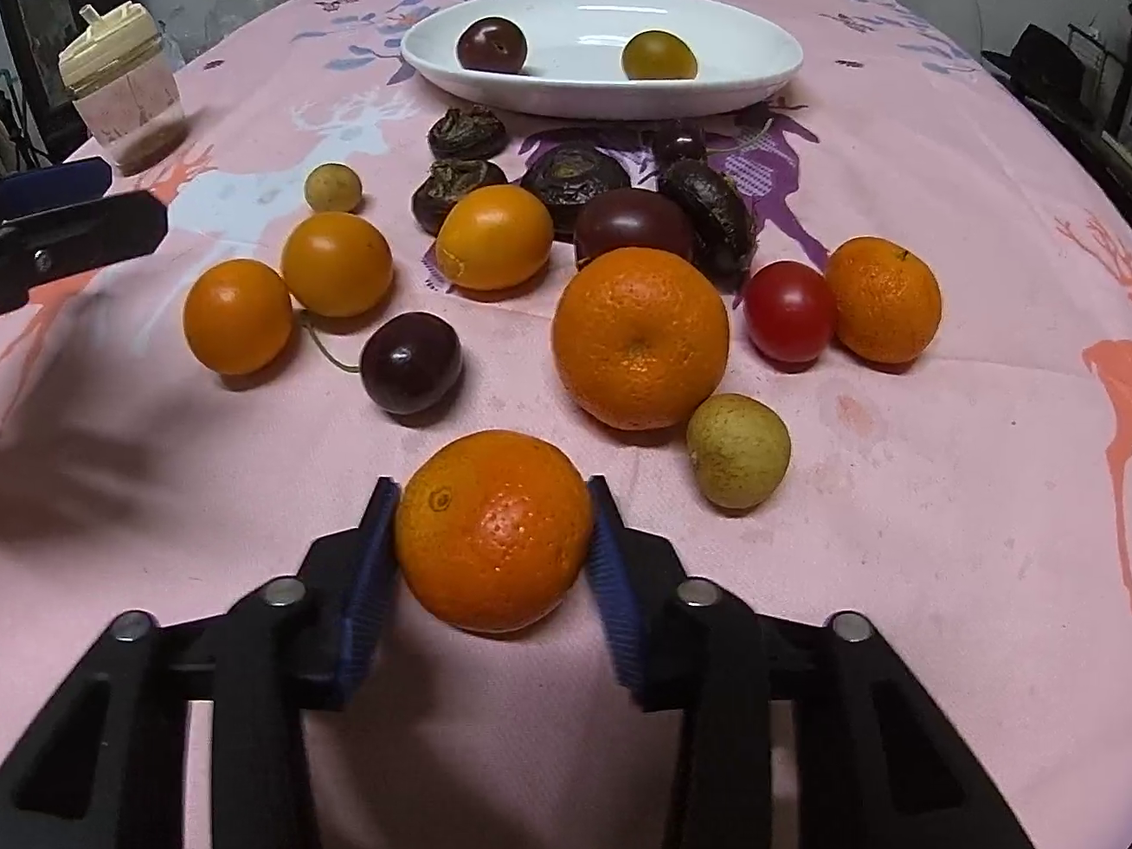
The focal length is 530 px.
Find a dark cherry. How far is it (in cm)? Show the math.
Location: (411, 363)
Endpoints: (373, 402), (450, 325)
Apparent size = √((450 − 373)² + (402 − 325)²) = 109 px
Actual size ≈ 2.9 cm
Distance from the camera = focal length × actual size / apparent size = 530 × 2.9 / 109 = 14.1 cm
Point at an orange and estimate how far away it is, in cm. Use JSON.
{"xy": [493, 530], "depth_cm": 9.4}
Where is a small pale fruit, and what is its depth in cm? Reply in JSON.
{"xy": [737, 450], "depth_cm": 10.9}
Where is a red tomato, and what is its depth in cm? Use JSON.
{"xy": [787, 311], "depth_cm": 13.6}
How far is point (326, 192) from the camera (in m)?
0.215
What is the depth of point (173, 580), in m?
0.119
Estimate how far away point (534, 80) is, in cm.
21.4
